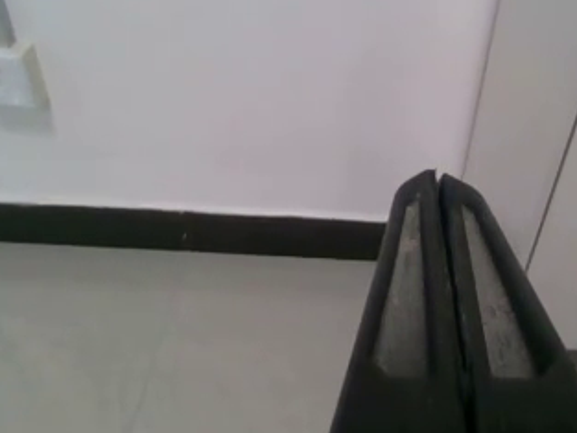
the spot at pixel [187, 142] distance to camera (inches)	25
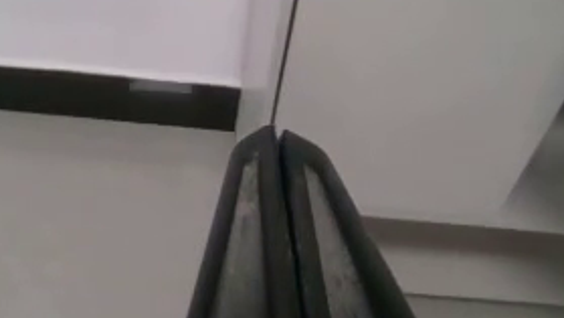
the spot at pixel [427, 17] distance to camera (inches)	16
